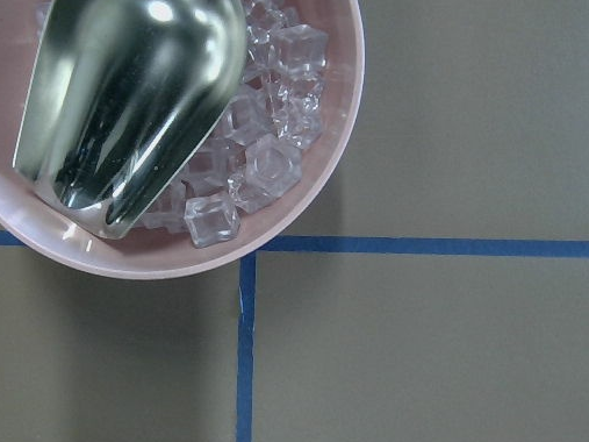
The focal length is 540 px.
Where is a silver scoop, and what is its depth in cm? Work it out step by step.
Pixel: (141, 58)
Opposite edges: (34, 73), (219, 117)
Apparent span = √((219 − 34)² + (117 − 73)²) = 190 px
Physical span ≈ 9.5 cm
Distance = focal length × physical span / apparent span = 540 × 9.5 / 190 = 27.0 cm
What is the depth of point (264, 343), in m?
0.337
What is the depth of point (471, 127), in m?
0.330
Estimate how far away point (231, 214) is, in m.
0.292
